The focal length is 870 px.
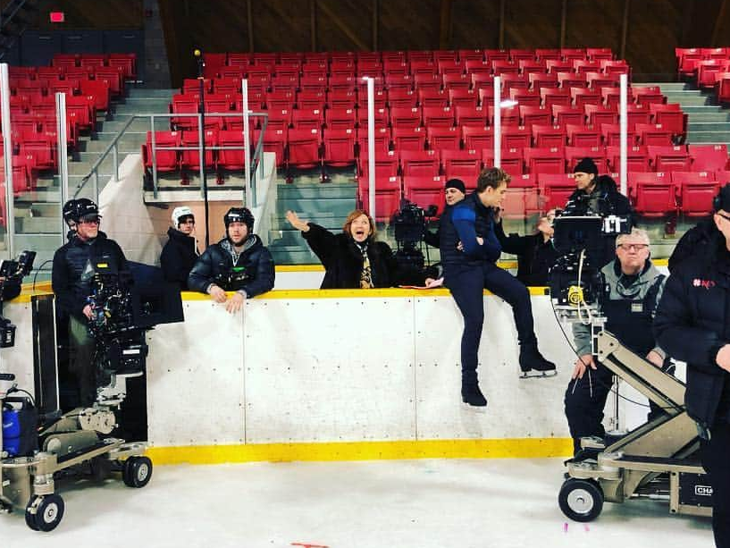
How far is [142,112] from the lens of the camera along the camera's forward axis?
42.7 feet

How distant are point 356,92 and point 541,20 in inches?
354

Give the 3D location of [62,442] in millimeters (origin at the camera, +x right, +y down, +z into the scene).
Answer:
(-1610, 894, 4653)

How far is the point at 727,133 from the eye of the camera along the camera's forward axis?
7.51m

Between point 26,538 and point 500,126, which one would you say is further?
point 500,126

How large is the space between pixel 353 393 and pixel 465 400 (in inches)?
28.3

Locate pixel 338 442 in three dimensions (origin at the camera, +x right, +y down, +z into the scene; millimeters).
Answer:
(-169, 1060, 5495)

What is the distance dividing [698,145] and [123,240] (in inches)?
200

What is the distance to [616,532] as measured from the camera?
3.99 m

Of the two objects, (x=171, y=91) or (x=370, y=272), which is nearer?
(x=370, y=272)

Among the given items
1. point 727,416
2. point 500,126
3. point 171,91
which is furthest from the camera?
point 171,91

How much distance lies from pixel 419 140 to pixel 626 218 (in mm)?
3083

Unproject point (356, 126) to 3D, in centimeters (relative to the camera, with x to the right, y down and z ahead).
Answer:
(-7, -122, 724)

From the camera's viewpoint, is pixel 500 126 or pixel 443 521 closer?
pixel 443 521

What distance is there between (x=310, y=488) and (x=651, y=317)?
207cm

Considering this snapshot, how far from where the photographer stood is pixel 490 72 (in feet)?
43.2

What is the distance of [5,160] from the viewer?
5.88m

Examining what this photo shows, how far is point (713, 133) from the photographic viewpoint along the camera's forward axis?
25.1 ft

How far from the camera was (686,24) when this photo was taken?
1627 cm

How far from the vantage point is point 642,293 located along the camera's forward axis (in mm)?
4356

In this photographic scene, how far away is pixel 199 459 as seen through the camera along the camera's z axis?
5.47 meters

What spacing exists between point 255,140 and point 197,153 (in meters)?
0.87

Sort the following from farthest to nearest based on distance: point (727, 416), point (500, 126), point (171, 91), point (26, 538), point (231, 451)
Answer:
point (171, 91), point (500, 126), point (231, 451), point (26, 538), point (727, 416)
